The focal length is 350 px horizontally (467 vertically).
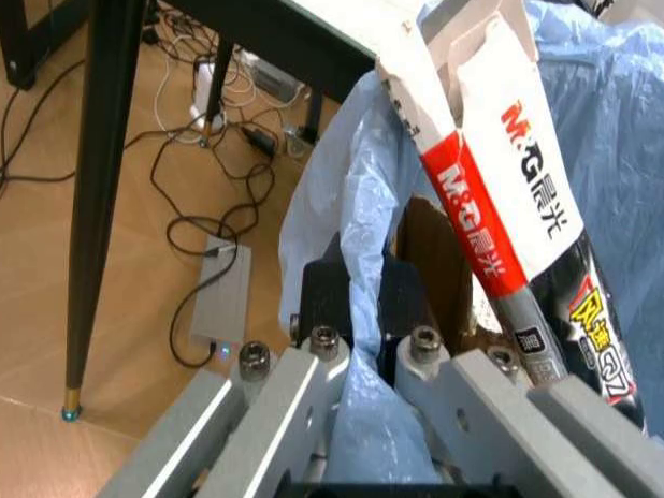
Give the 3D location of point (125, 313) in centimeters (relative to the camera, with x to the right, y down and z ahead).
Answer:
(-51.8, 12.2, 85.1)

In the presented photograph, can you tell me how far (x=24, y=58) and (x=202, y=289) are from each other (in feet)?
2.546

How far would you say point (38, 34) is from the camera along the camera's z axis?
110.0 centimetres

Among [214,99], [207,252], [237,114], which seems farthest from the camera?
[237,114]

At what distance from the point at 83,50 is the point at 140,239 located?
671 millimetres

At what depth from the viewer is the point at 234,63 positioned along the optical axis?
1562mm

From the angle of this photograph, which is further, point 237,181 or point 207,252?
point 237,181

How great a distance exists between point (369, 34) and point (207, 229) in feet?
3.013

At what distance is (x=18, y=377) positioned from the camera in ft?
2.301

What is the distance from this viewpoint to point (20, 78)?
3.395 ft

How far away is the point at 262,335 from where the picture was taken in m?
0.976

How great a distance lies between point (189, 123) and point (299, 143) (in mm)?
412

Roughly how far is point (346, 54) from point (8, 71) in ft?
4.171

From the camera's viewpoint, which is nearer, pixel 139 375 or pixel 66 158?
pixel 139 375

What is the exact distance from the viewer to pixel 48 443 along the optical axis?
0.672 metres

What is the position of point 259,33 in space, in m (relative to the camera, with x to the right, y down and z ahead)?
(-0.056, -0.124, 0.266)

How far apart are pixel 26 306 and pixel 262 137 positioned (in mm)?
851

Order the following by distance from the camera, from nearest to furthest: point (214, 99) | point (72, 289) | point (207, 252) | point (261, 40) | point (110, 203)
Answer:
point (261, 40) → point (110, 203) → point (72, 289) → point (207, 252) → point (214, 99)

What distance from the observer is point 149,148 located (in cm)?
113.4

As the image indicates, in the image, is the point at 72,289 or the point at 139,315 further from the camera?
the point at 139,315

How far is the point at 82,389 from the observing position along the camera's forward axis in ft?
2.420

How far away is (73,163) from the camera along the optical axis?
98.8 centimetres

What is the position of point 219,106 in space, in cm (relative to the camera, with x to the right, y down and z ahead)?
(-38.0, -36.0, 116.3)
